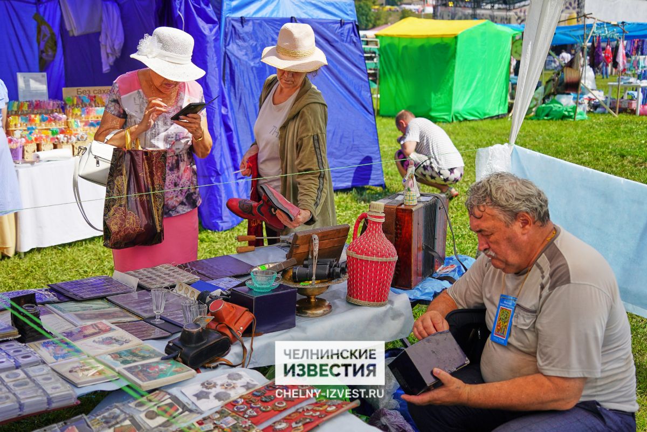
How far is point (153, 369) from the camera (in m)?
1.790
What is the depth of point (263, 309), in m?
2.133
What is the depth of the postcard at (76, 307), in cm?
230.9
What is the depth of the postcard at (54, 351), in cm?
191.8
